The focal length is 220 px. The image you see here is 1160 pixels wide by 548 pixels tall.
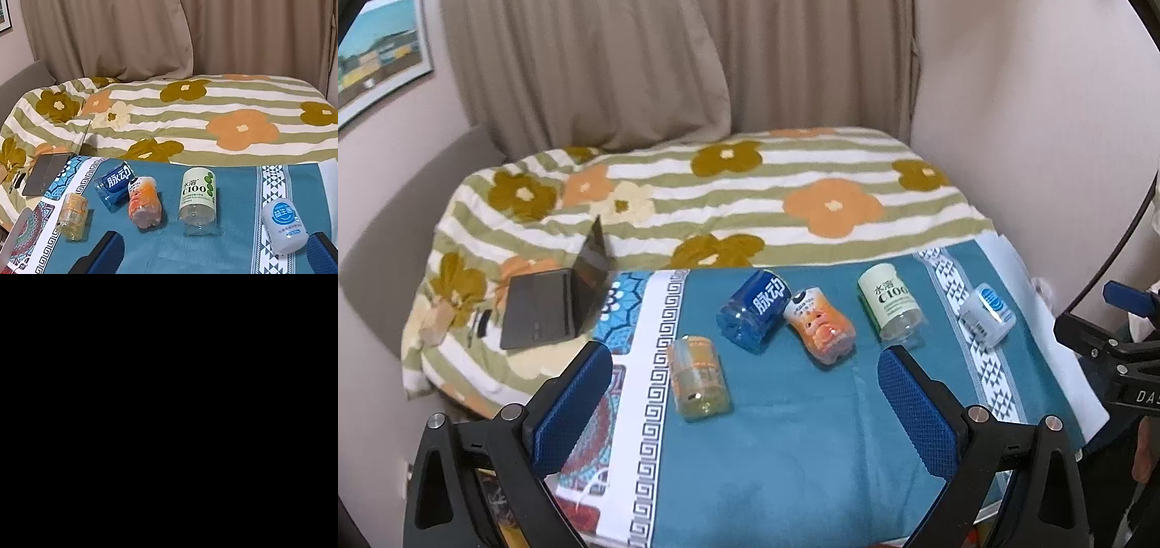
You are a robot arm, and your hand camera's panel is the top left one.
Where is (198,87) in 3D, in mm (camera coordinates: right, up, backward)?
(153, 267, -1163)

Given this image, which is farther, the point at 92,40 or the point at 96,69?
the point at 96,69

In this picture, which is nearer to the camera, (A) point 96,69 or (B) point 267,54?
(B) point 267,54

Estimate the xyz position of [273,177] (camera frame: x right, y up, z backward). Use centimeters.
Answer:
(21.4, -7.9, -40.4)

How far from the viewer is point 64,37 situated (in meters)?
1.438

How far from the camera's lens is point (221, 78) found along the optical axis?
1268 millimetres

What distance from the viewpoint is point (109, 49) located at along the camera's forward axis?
153.5cm

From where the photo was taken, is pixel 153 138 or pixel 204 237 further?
pixel 153 138

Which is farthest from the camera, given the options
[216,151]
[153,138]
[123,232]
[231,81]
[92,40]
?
[92,40]

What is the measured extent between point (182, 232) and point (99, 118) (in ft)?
3.188

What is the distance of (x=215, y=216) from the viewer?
36.2 cm

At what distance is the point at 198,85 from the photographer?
1.183m

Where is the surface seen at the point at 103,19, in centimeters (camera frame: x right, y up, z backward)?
(-50.5, 86.0, -137.7)

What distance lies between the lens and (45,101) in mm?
1251

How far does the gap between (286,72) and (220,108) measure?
71.2 centimetres

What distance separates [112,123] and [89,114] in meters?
0.258

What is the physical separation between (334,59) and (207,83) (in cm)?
82.4

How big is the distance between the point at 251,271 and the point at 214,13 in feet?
4.560

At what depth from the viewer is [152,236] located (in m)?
0.358

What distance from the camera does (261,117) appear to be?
0.887 m

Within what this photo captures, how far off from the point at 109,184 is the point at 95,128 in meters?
0.755

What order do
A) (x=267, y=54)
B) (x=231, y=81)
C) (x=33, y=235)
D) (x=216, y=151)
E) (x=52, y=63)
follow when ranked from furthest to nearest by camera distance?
(x=52, y=63), (x=267, y=54), (x=231, y=81), (x=216, y=151), (x=33, y=235)

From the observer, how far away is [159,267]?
30.8cm
